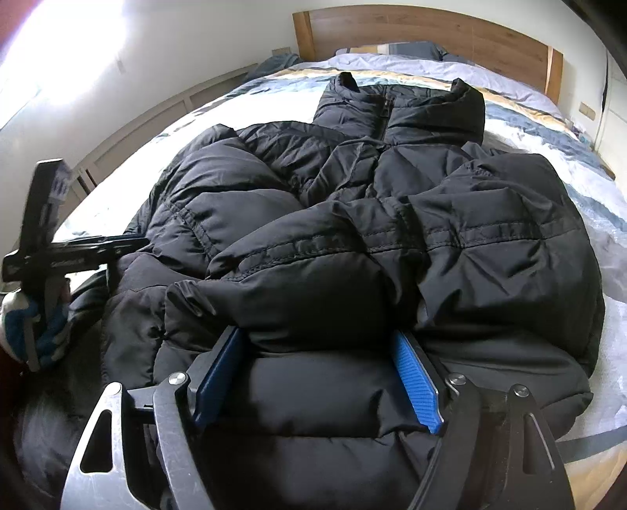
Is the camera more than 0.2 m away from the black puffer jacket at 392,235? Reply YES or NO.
NO.
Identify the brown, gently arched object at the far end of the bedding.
It is a wooden headboard.
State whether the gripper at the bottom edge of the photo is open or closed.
The gripper is open.
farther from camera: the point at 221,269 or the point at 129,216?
The point at 129,216.
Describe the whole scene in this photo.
A black puffer jacket is spread out on a bed with striped, light-coloured bedding and a wooden headboard. A gripper with blue pads reaches in from the bottom edge, and a gloved hand holds another dark device at the left. Bright light comes in at the upper left.
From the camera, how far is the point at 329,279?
Approximately 0.10 m.
